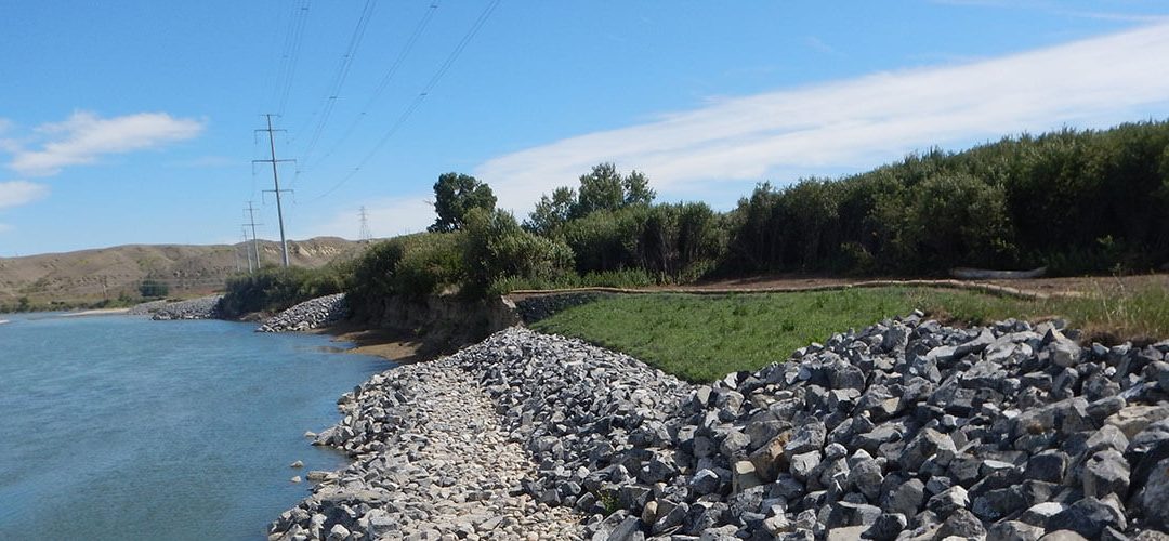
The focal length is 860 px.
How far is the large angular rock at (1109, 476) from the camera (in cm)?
530.1
